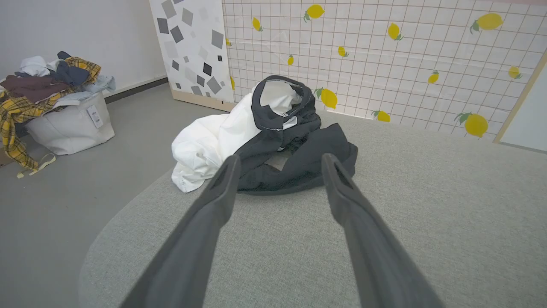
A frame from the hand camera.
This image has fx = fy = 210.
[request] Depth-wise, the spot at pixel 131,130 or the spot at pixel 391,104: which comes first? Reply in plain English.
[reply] The spot at pixel 391,104.
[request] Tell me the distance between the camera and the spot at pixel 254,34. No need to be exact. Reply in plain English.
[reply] The depth is 1.04 m.
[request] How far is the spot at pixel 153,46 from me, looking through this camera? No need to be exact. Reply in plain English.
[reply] Around 1.73 m.
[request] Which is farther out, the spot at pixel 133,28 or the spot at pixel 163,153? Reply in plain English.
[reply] I think the spot at pixel 133,28.
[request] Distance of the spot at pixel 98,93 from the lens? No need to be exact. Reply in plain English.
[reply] 1.06 m from the camera.
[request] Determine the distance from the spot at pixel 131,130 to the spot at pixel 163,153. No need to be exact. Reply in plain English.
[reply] About 0.38 m, straight-line.
